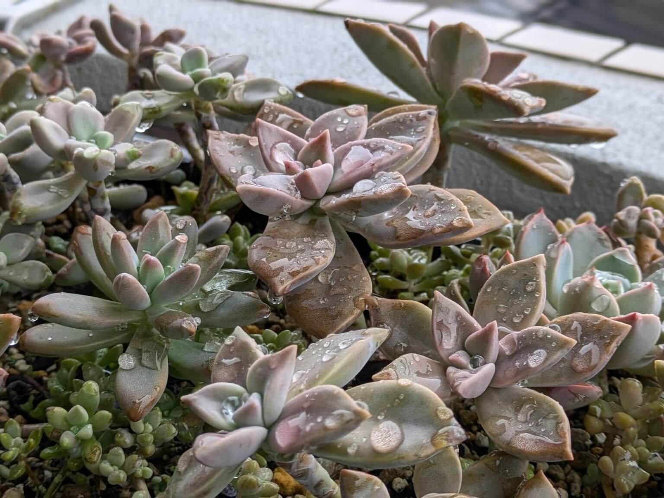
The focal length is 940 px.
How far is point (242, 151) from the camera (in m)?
0.275
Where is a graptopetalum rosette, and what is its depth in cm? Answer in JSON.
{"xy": [340, 202], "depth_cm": 24.8}
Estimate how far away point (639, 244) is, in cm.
31.6
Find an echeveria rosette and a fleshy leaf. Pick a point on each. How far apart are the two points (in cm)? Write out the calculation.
Echeveria rosette: at (473, 99), depth ≈ 29.2 cm
Fleshy leaf: at (396, 427), depth ≈ 21.3 cm
Gap in the image plane ≈ 9.2 cm
Depth gap = 29.2 - 21.3 = 7.9 cm
Total distance = √(gap in the image plane² + depth gap²) = √(9.2² + 7.9²) = 12.1 cm
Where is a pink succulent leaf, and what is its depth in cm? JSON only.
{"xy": [416, 220], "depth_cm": 25.3}
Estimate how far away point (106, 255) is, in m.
0.256
